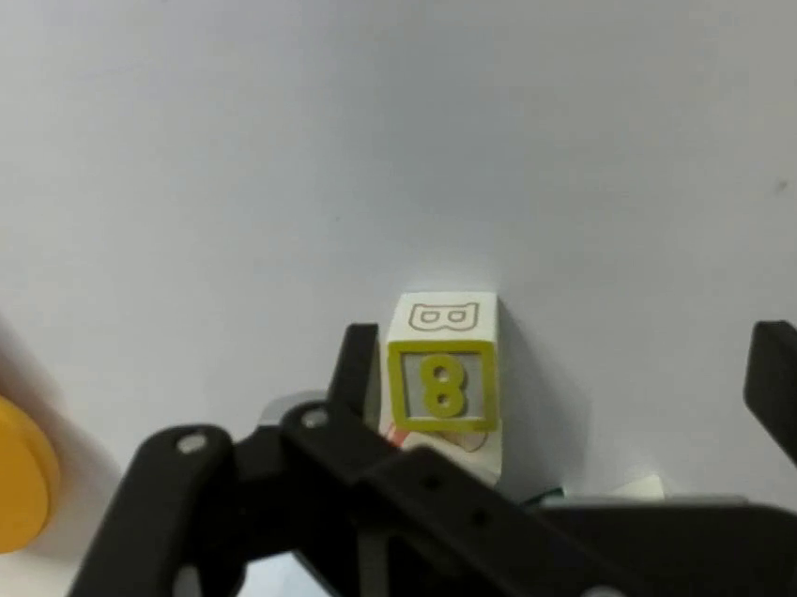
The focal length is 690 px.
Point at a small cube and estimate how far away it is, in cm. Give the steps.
Pixel: (444, 379)
Edge pixels: (443, 292), (443, 430)
Apparent size = 430 - 292 = 138 px
True size: about 4.0 cm
Depth = focal length * true size / apparent size = 690 * 4.0 / 138 = 20.0 cm
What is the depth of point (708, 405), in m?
0.217
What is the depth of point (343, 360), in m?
0.136
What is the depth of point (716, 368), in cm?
21.1
